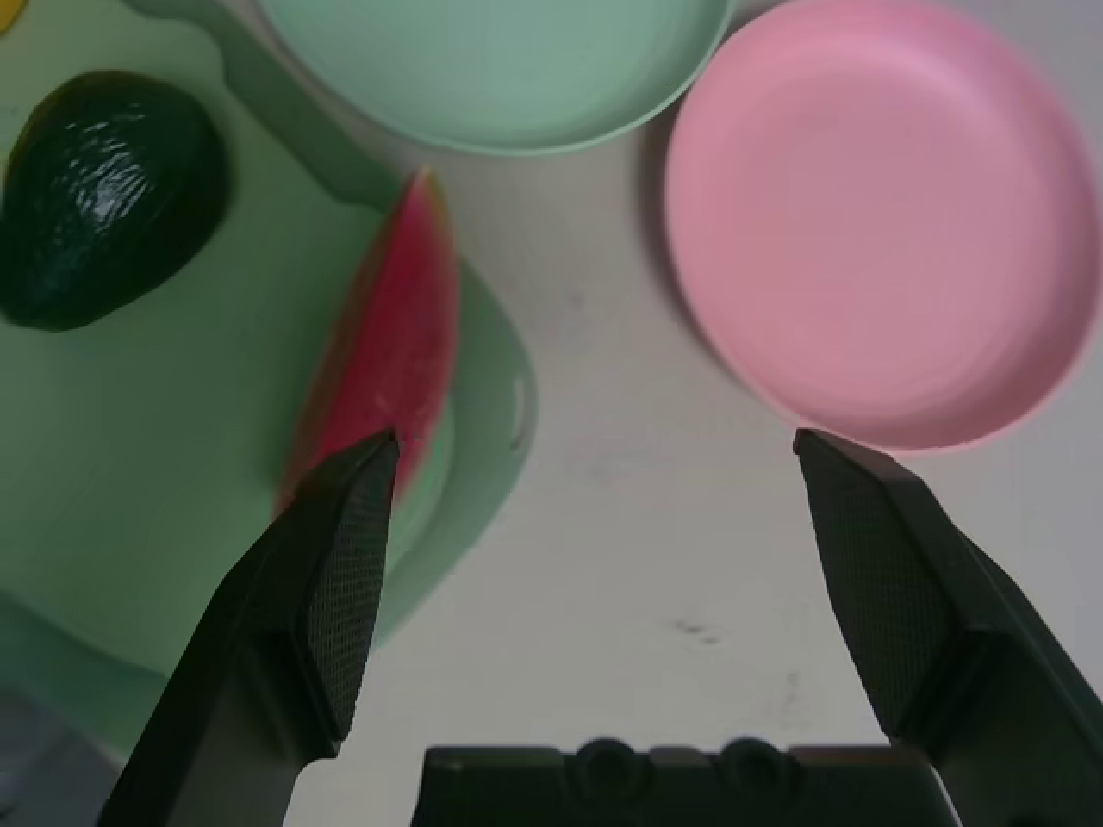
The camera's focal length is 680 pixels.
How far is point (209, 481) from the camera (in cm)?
24.6
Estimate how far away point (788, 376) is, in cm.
28.1
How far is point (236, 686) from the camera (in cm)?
7.4
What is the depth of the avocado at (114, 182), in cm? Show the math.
Physical span ≈ 7.6 cm
Endpoints: (114, 73), (114, 309)
Span in pixels = 309 − 73 = 236 px
Depth = focal length × physical span / span in pixels = 680 × 7.6 / 236 = 21.9 cm
